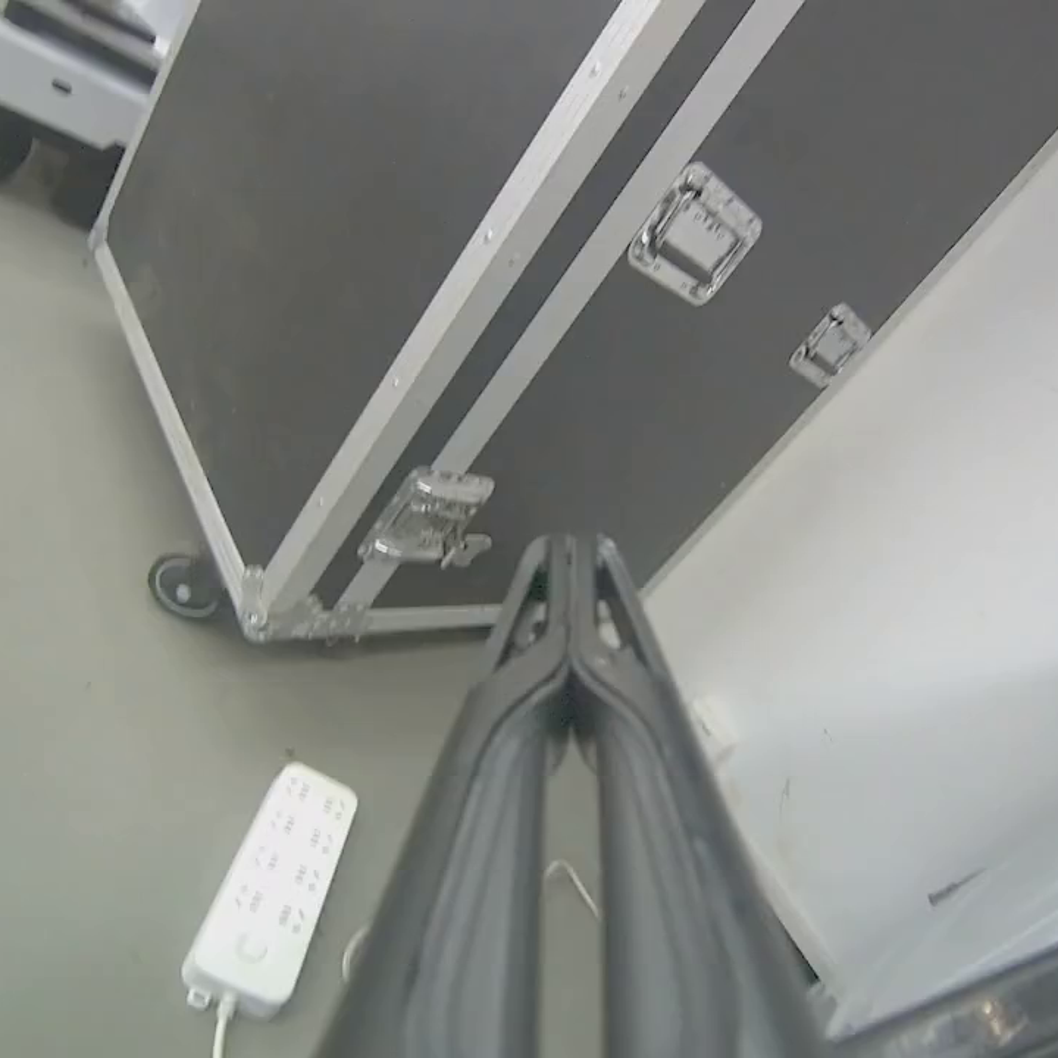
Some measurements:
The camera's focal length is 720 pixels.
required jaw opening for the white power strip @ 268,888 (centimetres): 10
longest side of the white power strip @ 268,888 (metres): 0.26
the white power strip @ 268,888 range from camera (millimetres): 697
